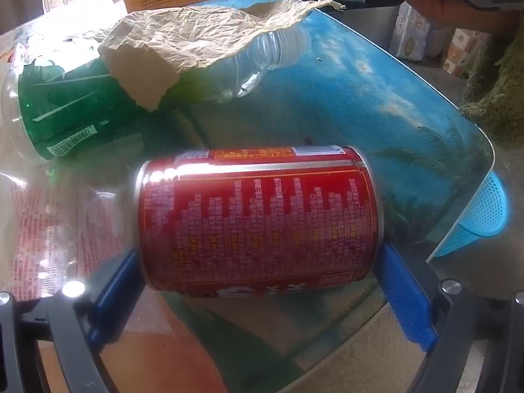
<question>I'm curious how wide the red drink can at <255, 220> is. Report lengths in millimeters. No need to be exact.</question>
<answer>roughly 56 millimeters</answer>
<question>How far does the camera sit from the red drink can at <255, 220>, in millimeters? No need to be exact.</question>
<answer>94 millimeters.</answer>
